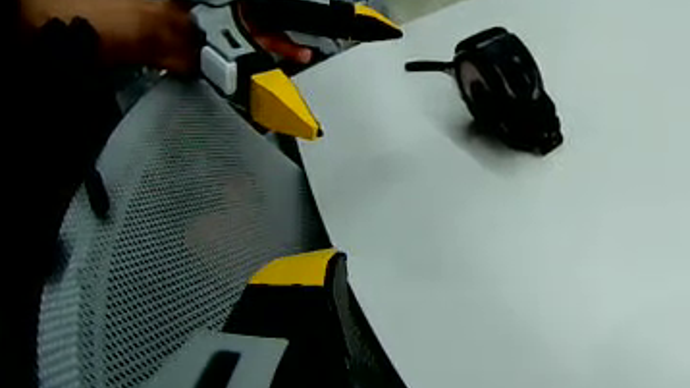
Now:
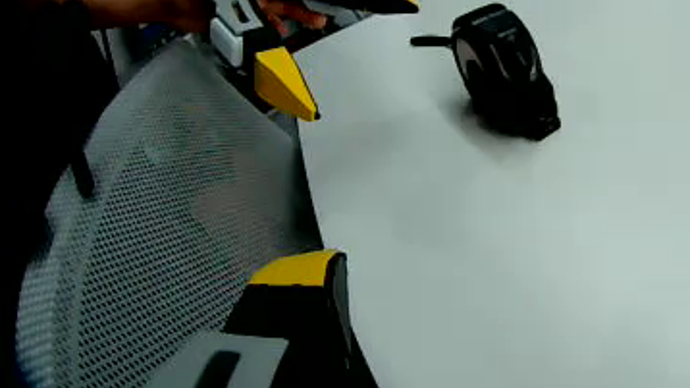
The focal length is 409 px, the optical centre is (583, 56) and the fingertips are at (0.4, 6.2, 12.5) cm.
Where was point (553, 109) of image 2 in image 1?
[556, 125]
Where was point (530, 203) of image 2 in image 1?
[535, 218]
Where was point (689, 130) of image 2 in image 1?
[683, 139]
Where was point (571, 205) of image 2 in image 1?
[579, 214]
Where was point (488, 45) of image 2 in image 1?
[493, 66]
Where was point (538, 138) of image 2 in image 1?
[542, 153]
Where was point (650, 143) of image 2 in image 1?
[648, 154]
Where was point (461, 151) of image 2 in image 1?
[466, 169]
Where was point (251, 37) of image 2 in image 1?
[245, 62]
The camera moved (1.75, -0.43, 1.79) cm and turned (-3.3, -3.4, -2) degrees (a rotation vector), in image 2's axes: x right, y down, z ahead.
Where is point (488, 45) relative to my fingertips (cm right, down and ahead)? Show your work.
Match in image 1: (493, 66)
Lens distortion: small
With the camera's turn undone = (493, 66) rotated by (3.3, 3.4, 2) degrees = (518, 40)
Parallax in x = 518 - 488 = 30 px
Pixels from centre = 518 - 583 = -65 px
Depth = (focal length · move right - pixels from centre · move ahead) / parallax = (409 · 1.75 - (-65) · 1.79) / 30 = (715.75 - (-116.35)) / 30 = 832.1 / 30 = 27.7 cm
Right of the camera ≈ -6.6 cm
Down from the camera ≈ -0.8 cm
Offset = (right, down, depth) - fingertips = (-6.6, -0.8, 27.7) - (0.4, 6.2, 12.5) = (-7.0, -7.0, 15.2) cm
Between the fingers? no
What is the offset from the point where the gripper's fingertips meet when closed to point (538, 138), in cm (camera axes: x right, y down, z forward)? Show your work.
Match in image 1: (542, 153)
Lens distortion: small
With the camera's turn undone = (542, 153) rotated by (3.3, 3.4, 2) degrees = (564, 127)
Parallax in x = 564 - 538 = 26 px
Pixels from centre = 564 - 583 = -19 px
Depth = (focal length · move right - pixels from centre · move ahead) / parallax = (409 · 1.75 - (-19) · 1.79) / 26 = (715.75 - (-34.01)) / 26 = 749.76 / 26 = 28.8 cm
Right of the camera = (x - centre x) · depth / focal length = (538 - 583) · 28.8 / 409 = -3.2 cm
Down from the camera = (y - centre y) · depth / focal length = (138 - 56) · 28.8 / 409 = 5.8 cm
Offset = (right, down, depth) - fingertips = (-3.2, 5.8, 28.8) - (0.4, 6.2, 12.5) = (-3.6, -0.4, 16.3) cm
Between the fingers? no
